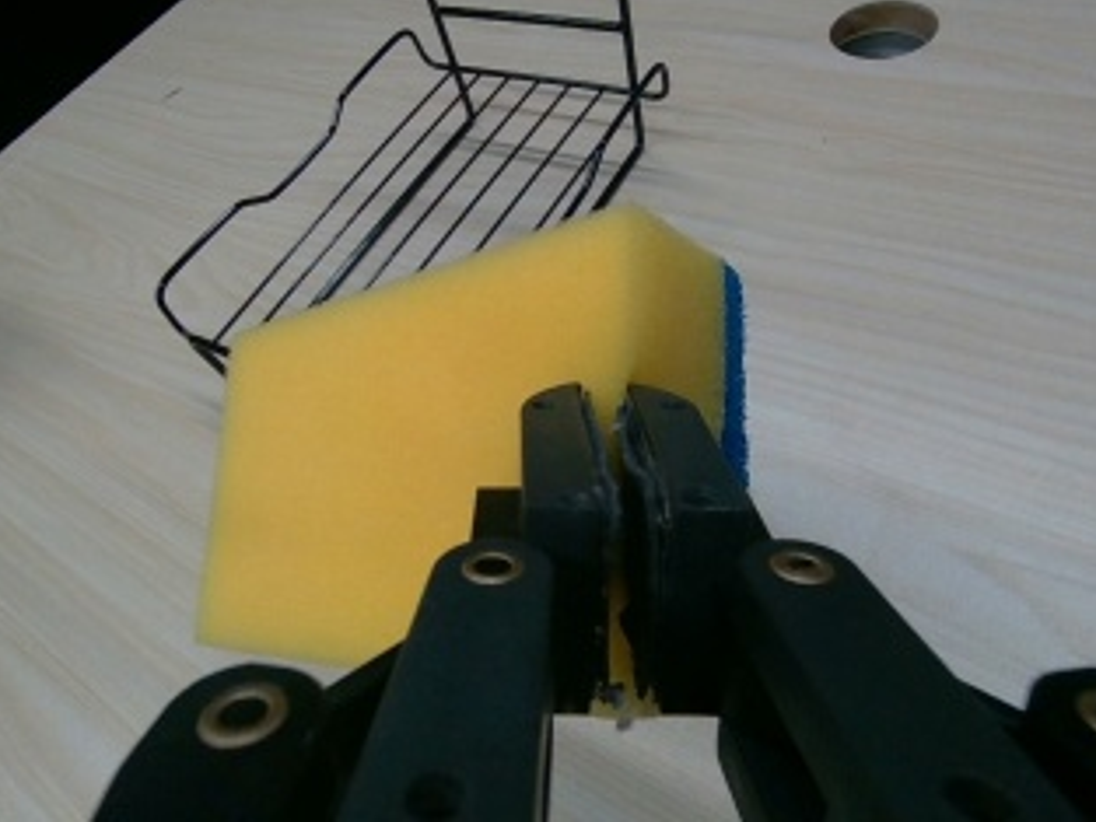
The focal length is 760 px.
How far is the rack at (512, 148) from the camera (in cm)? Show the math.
True span: about 24.4 cm
Edges: (211, 224), (630, 46)
Apparent span = sqrt((630 - 211)^2 + (224 - 46)^2) = 455 px
Depth = focal length * true span / apparent span = 760 * 24.4 / 455 = 40.8 cm
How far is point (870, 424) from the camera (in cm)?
26.1
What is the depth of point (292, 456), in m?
0.171
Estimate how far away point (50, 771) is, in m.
0.267
